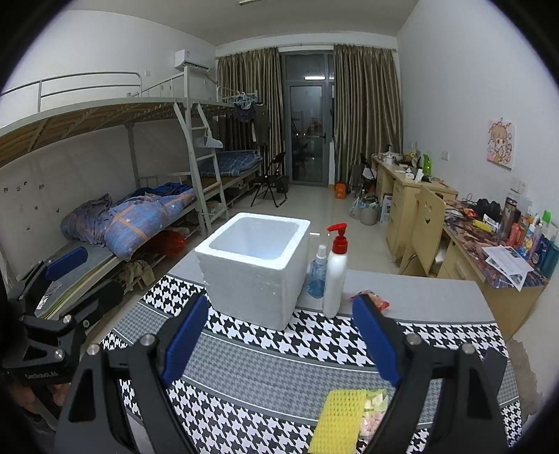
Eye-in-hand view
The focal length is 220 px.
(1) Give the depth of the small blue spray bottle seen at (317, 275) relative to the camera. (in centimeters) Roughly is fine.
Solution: 45 centimeters or so.
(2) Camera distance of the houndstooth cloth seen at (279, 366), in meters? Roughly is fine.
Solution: Somewhere near 0.32 meters.
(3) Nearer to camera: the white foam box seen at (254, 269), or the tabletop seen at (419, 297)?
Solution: The white foam box is in front.
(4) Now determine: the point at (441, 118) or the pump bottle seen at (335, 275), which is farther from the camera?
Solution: It would be the point at (441, 118).
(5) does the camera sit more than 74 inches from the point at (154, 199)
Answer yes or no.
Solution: No.
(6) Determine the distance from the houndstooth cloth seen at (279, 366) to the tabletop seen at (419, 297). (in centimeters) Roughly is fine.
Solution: Best guess: 37 centimeters.
